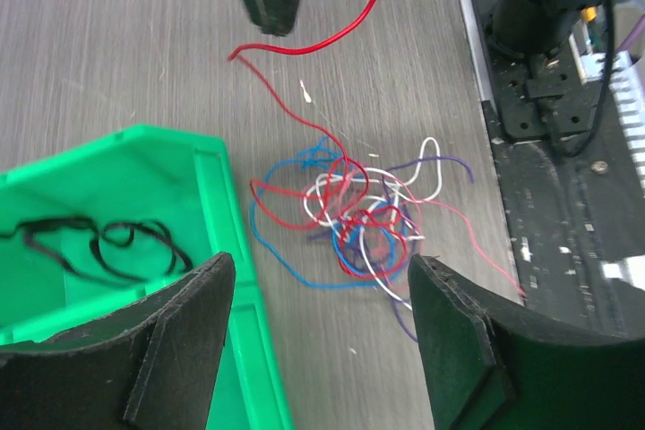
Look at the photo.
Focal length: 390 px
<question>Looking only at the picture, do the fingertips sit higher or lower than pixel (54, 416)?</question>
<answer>Higher.</answer>
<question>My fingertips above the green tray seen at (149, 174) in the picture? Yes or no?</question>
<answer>No.</answer>
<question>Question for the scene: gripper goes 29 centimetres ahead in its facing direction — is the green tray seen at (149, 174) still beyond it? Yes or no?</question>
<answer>No.</answer>
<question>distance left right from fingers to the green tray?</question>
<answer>15 centimetres left.</answer>
